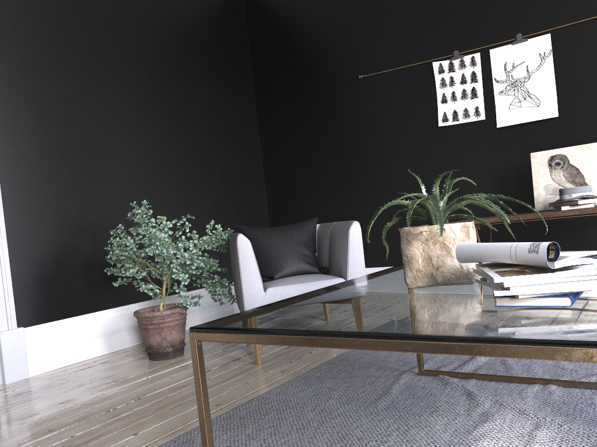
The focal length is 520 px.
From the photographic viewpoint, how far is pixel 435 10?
14.7ft

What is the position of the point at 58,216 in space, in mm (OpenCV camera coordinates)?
(-1743, -128, 3746)

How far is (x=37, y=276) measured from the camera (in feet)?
11.8

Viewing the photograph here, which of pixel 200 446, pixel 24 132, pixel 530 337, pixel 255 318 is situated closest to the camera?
pixel 530 337

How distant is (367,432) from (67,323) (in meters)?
2.62

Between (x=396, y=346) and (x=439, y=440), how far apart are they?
0.96 meters

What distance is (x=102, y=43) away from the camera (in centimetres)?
417

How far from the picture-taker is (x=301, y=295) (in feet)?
5.80

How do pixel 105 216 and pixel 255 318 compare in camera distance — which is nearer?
pixel 255 318

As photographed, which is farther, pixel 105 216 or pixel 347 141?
pixel 347 141

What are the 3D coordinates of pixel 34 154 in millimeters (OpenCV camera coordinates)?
(-1860, -560, 3644)

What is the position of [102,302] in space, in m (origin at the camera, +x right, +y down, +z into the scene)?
(-1.51, 0.53, 3.98)

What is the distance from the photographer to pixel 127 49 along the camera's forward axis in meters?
4.37

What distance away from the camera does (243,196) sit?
540cm

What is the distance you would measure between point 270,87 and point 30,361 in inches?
140

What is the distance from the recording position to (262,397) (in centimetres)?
247

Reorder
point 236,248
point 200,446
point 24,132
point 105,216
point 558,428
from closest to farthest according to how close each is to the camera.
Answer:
point 558,428
point 200,446
point 236,248
point 24,132
point 105,216

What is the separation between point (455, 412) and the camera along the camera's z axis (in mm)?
2025

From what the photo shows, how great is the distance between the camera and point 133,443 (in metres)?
2.09

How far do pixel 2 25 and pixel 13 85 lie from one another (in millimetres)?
404

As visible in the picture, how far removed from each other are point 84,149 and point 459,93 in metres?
3.09

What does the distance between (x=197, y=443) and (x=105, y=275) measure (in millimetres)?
2346

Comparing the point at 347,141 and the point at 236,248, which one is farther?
the point at 347,141
